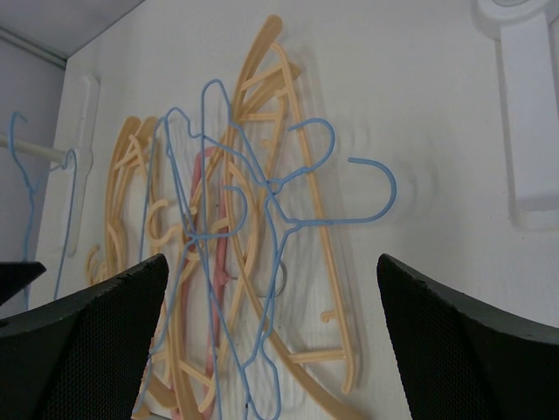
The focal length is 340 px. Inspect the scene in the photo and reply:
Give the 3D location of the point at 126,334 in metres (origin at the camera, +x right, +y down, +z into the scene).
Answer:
(-0.048, 0.038, 0.107)

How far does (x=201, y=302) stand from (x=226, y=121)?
23.8 centimetres

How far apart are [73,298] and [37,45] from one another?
1.009 meters

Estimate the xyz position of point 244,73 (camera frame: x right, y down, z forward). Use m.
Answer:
(-0.042, -0.166, 0.405)

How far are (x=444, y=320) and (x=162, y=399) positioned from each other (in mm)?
403

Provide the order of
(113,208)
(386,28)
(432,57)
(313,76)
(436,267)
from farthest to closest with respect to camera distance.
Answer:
(113,208), (313,76), (386,28), (432,57), (436,267)

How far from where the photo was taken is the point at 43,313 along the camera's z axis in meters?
0.083

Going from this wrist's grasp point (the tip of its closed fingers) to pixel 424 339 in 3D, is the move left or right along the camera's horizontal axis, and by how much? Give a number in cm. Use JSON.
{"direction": "right", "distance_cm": 4.7}

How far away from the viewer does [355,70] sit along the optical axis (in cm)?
36.0

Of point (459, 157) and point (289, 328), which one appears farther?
point (289, 328)

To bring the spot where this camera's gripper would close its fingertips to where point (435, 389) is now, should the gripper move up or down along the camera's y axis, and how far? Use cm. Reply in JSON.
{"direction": "down", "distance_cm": 2.9}

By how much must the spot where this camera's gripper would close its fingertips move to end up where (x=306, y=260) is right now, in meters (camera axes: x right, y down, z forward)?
(0.031, 0.028, 0.202)

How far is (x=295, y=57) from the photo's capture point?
411 mm

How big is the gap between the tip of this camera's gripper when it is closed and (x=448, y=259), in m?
0.191

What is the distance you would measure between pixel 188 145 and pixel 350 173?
263 millimetres

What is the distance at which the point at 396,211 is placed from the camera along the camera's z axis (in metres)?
0.308

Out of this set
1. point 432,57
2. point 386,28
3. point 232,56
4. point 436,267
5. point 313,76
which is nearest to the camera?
point 436,267

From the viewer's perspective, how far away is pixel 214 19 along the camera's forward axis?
0.519m

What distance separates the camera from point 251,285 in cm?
36.5

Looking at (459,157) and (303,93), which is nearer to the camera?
(459,157)

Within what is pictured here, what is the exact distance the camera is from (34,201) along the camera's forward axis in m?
0.789

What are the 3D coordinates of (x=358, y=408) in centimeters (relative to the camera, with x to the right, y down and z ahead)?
(6.9, 16.9, 29.4)

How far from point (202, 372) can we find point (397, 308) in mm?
324

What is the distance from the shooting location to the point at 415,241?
29.3cm

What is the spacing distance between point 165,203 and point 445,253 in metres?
0.361

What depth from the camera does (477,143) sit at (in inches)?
11.04
